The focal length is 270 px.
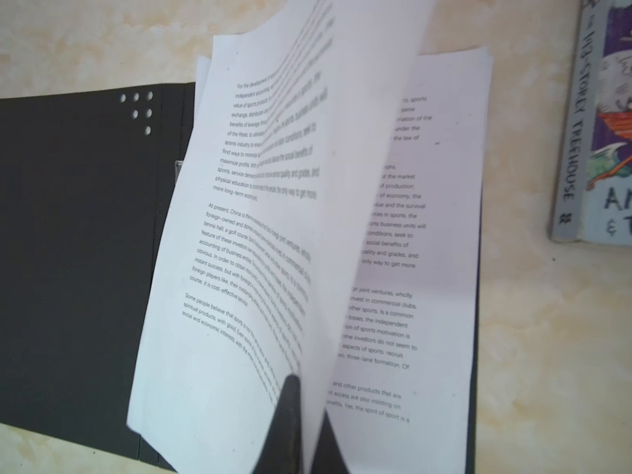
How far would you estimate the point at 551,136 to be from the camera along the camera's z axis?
0.184m

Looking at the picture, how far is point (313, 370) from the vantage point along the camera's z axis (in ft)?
0.287

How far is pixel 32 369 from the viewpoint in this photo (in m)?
0.237

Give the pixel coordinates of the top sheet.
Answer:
[249, 246]

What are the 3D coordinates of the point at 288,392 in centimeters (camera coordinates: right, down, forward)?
(-0.9, 4.5, 8.2)

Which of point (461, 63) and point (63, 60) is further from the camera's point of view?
point (63, 60)

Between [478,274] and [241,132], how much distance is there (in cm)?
19.8

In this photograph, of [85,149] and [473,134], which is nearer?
[473,134]

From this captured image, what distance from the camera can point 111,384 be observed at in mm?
223

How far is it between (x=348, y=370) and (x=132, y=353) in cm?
18.6

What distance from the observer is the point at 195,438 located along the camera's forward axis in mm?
200

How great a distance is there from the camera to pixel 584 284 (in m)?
0.177

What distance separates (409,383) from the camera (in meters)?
0.189

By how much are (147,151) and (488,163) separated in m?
0.271

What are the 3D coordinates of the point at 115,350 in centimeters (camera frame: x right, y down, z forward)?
(-17.8, 9.5, 22.4)

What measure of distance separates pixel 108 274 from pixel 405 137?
273 millimetres

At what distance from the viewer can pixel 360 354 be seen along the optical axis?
195 mm
